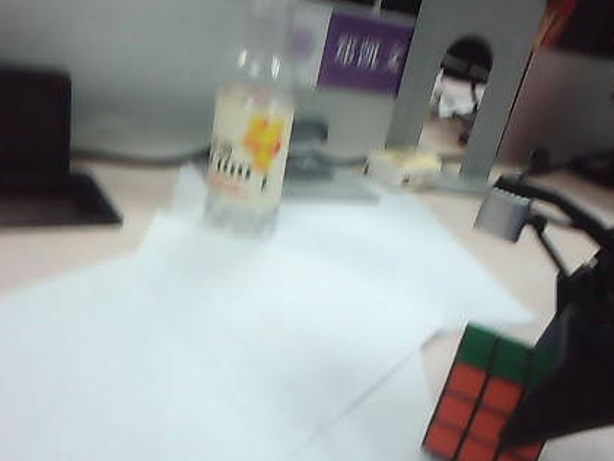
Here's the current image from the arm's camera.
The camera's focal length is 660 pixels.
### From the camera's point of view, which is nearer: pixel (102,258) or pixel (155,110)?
Pixel (102,258).

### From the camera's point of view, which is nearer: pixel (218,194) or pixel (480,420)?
Pixel (480,420).

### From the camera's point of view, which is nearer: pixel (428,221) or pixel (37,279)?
Pixel (37,279).

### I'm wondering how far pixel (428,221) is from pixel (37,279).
About 40.6 centimeters apart.

